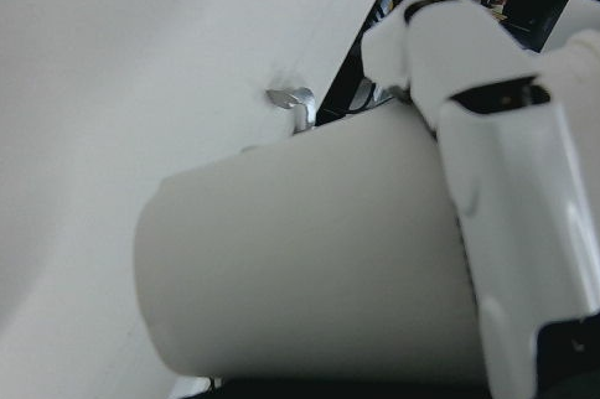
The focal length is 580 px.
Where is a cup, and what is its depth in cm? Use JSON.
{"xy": [304, 278], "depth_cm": 11.1}
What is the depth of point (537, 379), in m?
0.08
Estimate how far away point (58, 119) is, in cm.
22.2
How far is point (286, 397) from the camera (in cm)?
11.1
